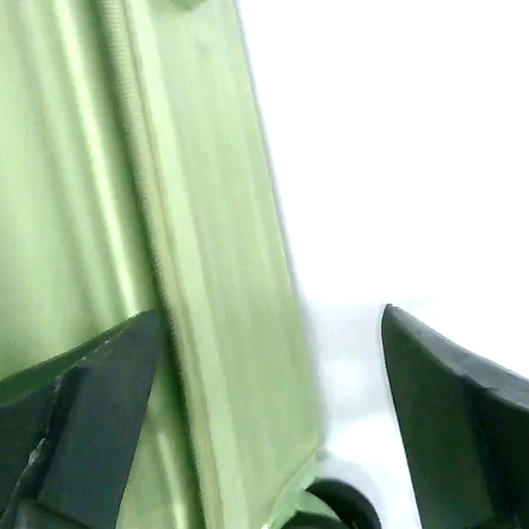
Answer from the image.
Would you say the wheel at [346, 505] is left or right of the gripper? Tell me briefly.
Right for the wheel at [346, 505].

